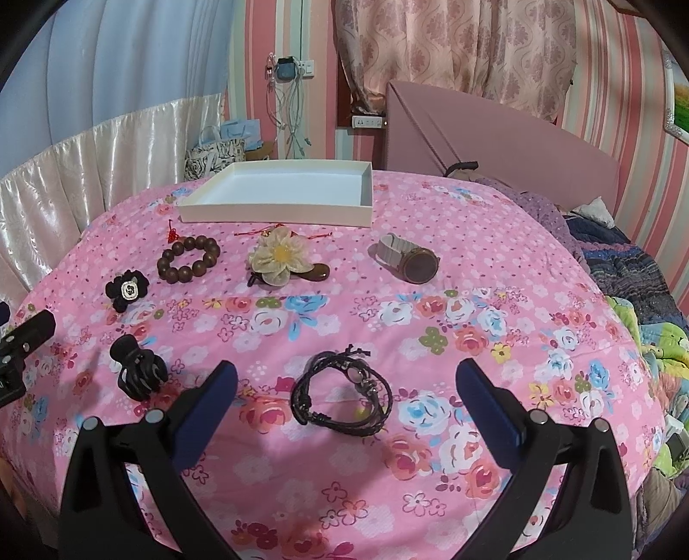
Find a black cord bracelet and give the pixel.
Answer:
(342, 398)

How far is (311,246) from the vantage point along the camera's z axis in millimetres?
342

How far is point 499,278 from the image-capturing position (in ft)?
0.99

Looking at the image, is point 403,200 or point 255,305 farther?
point 403,200

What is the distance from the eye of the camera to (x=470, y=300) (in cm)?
26.9

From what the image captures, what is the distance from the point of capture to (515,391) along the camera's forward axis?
0.603ft

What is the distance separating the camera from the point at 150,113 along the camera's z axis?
0.51m

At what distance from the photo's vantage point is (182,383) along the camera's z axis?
183 mm

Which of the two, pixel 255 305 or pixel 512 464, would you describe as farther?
pixel 255 305

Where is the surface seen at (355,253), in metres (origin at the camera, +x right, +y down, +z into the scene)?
(0.013, -0.037, 0.334)

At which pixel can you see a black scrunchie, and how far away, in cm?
[127,290], 23.6 cm

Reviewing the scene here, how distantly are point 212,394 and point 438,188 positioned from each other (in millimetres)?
543

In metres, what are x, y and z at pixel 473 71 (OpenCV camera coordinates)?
(0.638, -1.046, 0.880)

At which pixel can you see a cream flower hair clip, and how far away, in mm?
(280,256), 274 mm

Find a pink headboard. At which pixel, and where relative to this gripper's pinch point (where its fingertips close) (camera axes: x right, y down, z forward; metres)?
(495,138), offset (0.776, -0.784, 0.931)

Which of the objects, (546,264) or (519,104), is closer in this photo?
(546,264)

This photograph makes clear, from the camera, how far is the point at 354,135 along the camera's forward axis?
3.830 feet

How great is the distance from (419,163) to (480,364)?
3.739ft

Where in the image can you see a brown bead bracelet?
[188,258]

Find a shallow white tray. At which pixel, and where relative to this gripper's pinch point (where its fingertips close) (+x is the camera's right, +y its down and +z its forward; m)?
(275, 215), offset (-0.104, -0.138, 0.251)

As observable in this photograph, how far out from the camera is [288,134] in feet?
3.73

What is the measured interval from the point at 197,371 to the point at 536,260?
46.1 centimetres

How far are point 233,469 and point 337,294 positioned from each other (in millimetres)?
193
